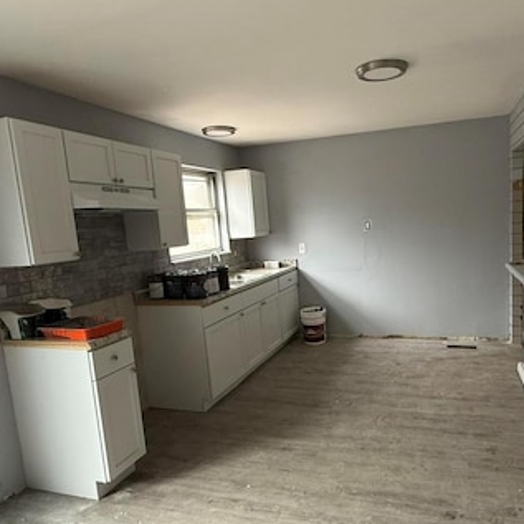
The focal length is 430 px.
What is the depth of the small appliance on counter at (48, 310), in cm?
260.2
